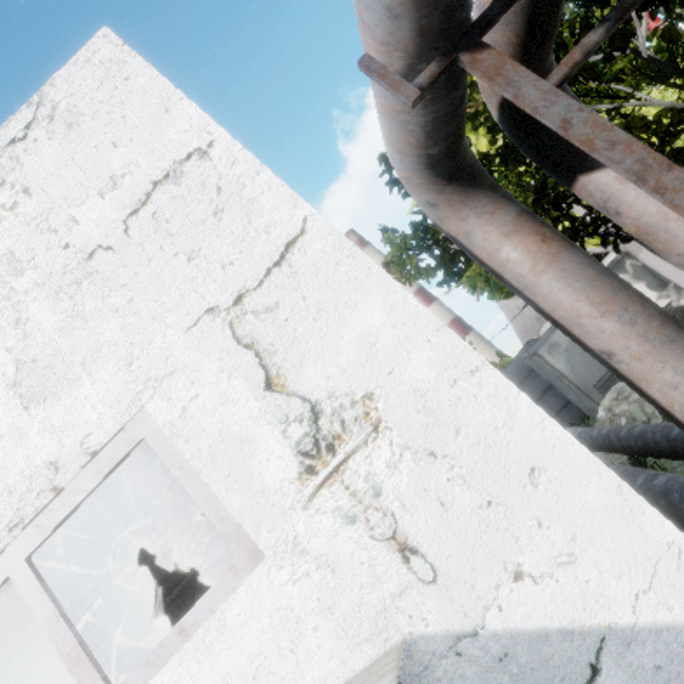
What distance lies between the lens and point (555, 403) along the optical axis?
24.3m

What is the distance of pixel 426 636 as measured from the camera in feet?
11.3

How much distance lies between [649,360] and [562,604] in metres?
1.68

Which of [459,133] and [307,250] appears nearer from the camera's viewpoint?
[459,133]

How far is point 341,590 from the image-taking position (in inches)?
141

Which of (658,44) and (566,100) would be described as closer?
(566,100)

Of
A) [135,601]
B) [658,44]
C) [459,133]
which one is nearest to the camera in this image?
[459,133]

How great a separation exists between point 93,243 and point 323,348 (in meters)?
2.04

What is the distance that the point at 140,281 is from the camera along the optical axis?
4.15m

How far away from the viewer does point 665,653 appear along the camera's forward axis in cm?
323

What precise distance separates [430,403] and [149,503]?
33.0 ft

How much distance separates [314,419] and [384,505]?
0.68 m

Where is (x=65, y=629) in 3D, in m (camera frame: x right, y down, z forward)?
(-1.81, 1.85, 3.88)

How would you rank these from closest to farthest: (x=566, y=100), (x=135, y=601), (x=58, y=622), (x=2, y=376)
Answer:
1. (x=566, y=100)
2. (x=58, y=622)
3. (x=2, y=376)
4. (x=135, y=601)

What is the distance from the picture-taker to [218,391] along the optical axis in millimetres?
3908

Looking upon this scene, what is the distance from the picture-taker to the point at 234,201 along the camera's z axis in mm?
4118

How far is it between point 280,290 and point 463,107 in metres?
1.73

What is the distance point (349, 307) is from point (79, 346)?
2046mm

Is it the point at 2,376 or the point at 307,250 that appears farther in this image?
the point at 2,376

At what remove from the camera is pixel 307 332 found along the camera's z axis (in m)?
3.86

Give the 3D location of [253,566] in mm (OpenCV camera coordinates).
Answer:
(-561, 1397, 3723)

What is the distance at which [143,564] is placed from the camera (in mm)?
15606

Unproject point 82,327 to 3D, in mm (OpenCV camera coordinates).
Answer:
(-1943, -127, 4178)
